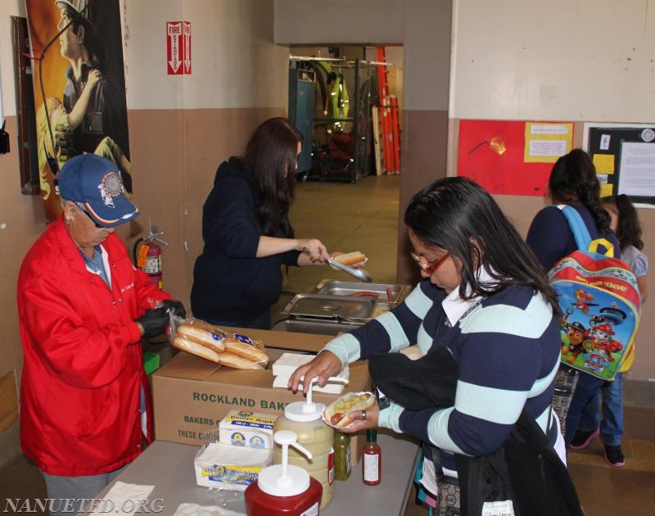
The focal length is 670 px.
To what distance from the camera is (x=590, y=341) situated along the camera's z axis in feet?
8.69

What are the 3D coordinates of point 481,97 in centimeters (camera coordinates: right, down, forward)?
(96, -101, 418)

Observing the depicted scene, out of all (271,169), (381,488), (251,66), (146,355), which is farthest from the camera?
(251,66)

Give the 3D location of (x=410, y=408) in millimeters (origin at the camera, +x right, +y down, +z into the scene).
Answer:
(204, 369, 1635)

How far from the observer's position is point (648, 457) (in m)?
3.82

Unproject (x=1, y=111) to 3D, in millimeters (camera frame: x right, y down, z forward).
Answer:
(-1652, -740, 3375)

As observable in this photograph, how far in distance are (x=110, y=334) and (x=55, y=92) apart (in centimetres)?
223

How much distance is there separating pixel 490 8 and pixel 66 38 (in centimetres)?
251

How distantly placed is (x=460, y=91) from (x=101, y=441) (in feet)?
10.1

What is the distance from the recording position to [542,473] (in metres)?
1.53

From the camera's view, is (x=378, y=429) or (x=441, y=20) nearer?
(x=378, y=429)

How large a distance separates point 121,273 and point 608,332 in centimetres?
185

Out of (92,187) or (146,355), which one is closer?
(92,187)

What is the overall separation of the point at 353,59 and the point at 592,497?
12209 millimetres

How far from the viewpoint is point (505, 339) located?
4.82 ft

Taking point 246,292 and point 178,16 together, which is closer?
point 246,292

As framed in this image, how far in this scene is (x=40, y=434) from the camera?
209 cm

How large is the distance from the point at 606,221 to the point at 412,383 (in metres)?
1.66

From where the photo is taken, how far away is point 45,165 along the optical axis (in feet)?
12.0

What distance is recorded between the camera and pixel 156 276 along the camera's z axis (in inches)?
181

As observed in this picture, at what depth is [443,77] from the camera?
5.60 metres

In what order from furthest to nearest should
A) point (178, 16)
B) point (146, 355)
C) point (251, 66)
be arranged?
point (251, 66)
point (178, 16)
point (146, 355)

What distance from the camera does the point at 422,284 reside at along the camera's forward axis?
2088mm
